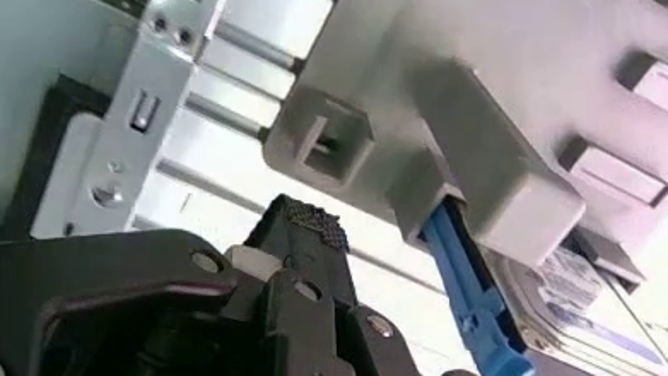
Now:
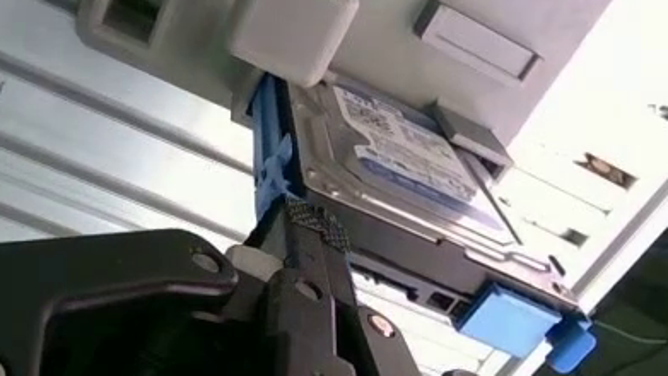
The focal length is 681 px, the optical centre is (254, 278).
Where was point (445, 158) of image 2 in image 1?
[595, 285]
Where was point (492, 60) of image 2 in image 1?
[628, 190]
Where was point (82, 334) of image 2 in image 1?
on the gripper
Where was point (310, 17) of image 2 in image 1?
[546, 220]
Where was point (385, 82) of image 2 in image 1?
hidden
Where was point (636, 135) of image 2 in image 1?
out of view
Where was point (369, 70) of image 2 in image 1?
hidden
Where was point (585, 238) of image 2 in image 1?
out of view
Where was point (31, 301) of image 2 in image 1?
on the gripper
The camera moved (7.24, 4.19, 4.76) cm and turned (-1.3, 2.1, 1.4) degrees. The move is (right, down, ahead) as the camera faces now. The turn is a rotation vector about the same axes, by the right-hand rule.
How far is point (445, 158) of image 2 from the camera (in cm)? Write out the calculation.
Same point in image 1: (595, 285)
Lens distortion: small
Without the rotation = (595, 285) rotated by (1.3, -2.1, -1.4) degrees = (564, 262)
Shift in x = 564 - 445 = 119 px
Pixels from centre = 564 - 254 = 310 px
Depth = (focal length · move right - pixels from centre · move ahead) / shift = (681 · 7.24 - 310 · 4.76) / 119 = (4930.44 - 1475.6) / 119 = 3454.84 / 119 = 29.0 cm
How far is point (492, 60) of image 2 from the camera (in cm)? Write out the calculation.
Same point in image 1: (628, 190)
Lens distortion: small
Without the rotation = (628, 190) rotated by (1.3, -2.1, -1.4) degrees = (595, 167)
Shift in y = 167 - 60 = 107 px
Pixels from centre = 167 - 278 = -111 px
Depth = (focal length · move down - pixels from centre · move ahead) / shift = (681 · 4.19 - (-111) · 4.76) / 107 = (2853.39 - (-528.36)) / 107 = 3381.75 / 107 = 31.6 cm
